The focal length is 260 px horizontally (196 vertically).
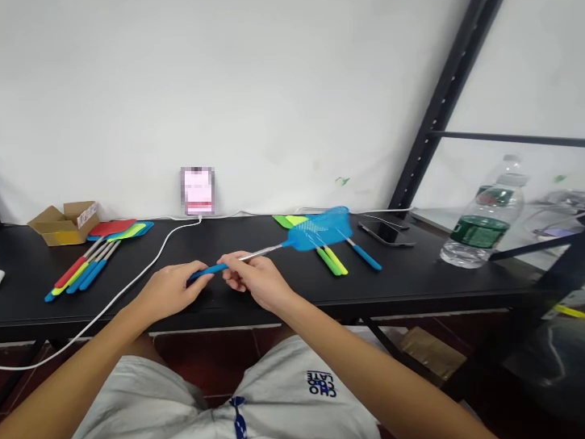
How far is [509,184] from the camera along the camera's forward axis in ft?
1.746

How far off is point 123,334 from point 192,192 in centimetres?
46.6

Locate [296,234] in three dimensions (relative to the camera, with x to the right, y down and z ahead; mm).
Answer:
(3, 31, 426)

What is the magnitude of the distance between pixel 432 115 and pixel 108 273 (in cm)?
89.3

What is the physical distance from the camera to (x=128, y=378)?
0.372 m

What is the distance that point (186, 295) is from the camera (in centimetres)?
35.1

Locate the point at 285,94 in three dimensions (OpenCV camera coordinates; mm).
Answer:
(-19, -397, 615)

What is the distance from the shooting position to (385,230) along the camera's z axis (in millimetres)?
993

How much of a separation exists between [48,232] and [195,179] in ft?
1.254

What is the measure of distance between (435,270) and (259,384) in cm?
43.2

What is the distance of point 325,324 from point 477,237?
14.62 inches

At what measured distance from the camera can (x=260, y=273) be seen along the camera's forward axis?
1.231 feet

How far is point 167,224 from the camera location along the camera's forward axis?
665mm

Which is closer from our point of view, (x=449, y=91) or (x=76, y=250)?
(x=76, y=250)

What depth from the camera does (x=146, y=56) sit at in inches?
18.88

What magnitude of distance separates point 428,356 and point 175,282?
1.096 meters

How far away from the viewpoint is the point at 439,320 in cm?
144.4

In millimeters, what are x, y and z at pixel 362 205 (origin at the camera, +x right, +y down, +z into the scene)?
(197, -58, 867)

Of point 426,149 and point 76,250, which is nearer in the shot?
point 76,250

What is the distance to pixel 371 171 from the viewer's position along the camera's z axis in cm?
80.8
